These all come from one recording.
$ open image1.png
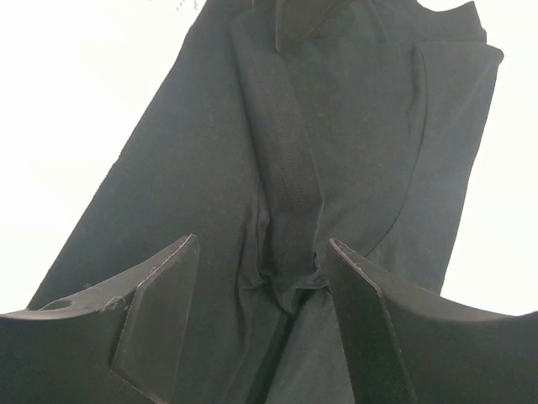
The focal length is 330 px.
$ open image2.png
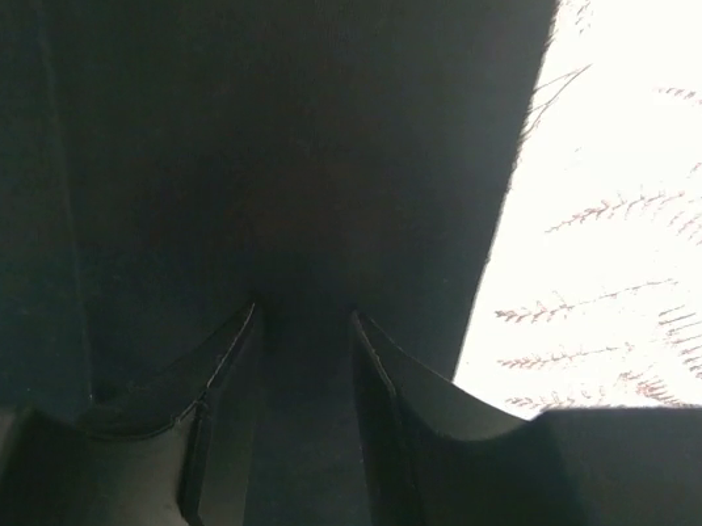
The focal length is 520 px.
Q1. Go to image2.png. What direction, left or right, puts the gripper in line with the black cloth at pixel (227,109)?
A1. left

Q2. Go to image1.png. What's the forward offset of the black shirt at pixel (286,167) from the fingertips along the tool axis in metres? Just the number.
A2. 0.063

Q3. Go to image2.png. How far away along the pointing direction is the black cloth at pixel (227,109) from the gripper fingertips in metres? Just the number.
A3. 0.026

